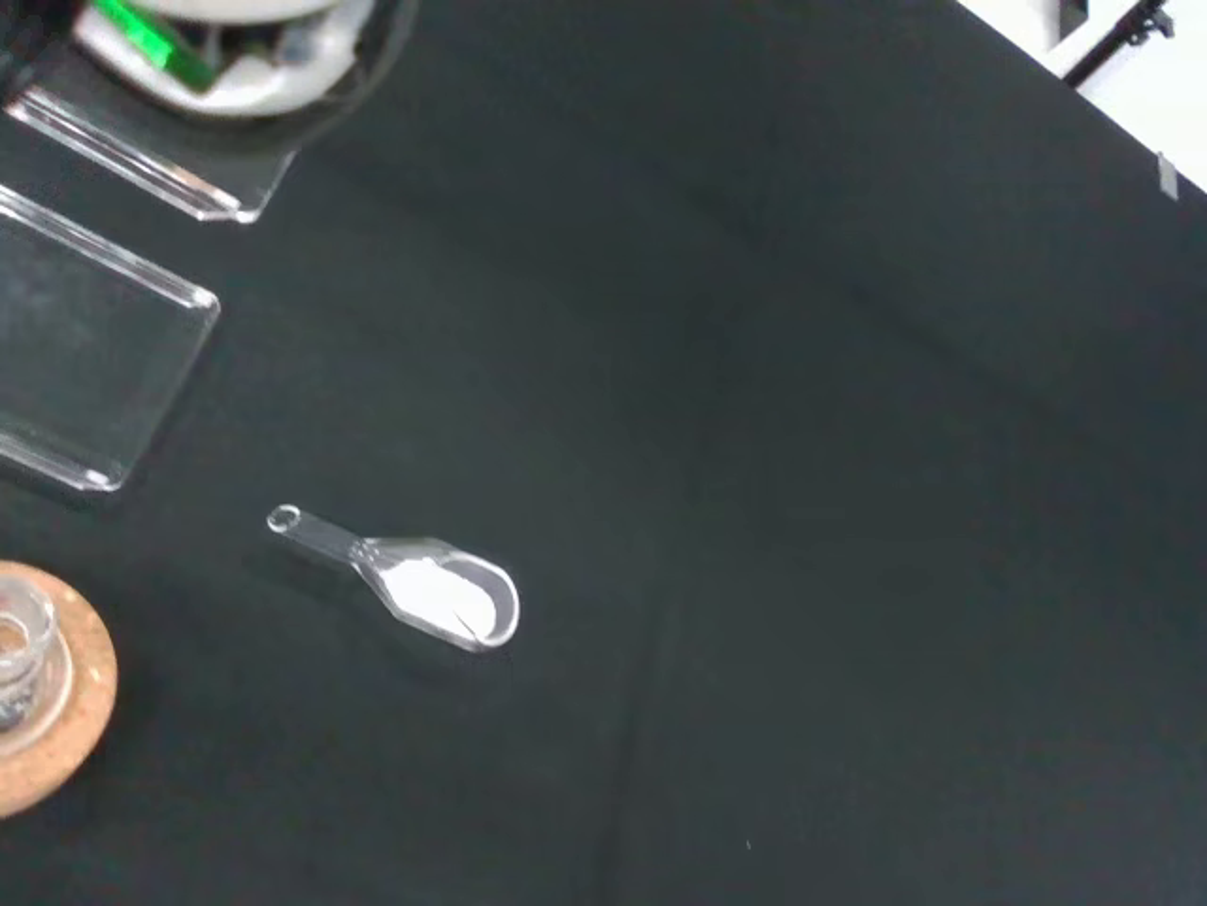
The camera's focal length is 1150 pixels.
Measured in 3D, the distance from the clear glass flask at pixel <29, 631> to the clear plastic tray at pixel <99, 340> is 162 mm.
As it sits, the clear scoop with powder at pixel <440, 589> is 22 mm tall.
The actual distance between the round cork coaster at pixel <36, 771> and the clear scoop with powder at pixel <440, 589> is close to 161 mm.
